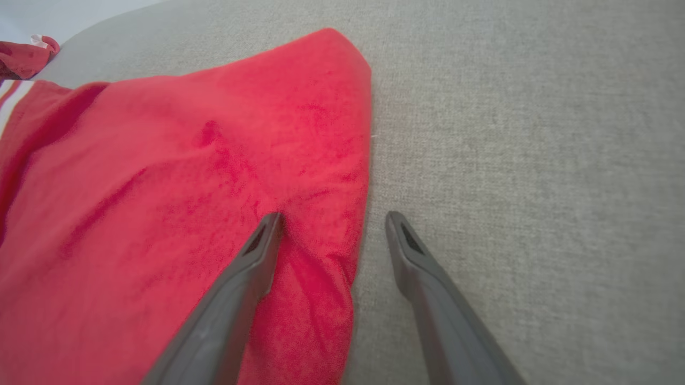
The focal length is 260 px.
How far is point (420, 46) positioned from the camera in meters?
0.136

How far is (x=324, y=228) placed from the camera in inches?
3.55

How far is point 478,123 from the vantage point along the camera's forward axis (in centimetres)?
10.6

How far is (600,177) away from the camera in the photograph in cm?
8.5

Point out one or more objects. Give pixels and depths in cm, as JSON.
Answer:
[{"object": "red cloth", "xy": [161, 186], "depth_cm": 11.1}]

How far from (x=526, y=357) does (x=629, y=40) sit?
145 millimetres

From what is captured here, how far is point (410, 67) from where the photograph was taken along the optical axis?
0.130 metres

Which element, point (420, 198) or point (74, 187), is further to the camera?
point (74, 187)

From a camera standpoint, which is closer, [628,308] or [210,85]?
[628,308]

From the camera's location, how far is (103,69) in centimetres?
22.7

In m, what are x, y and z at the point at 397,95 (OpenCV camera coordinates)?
(0.026, -0.044, 0.122)

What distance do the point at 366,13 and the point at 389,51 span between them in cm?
4.8

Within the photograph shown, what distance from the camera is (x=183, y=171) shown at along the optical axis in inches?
4.37

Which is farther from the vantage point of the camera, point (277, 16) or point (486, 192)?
point (277, 16)

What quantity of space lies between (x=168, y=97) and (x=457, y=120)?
0.135 meters

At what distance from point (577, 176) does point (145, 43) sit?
322 millimetres

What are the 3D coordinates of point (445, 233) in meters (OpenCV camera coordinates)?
(0.036, 0.014, 0.090)

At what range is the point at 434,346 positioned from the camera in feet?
0.201
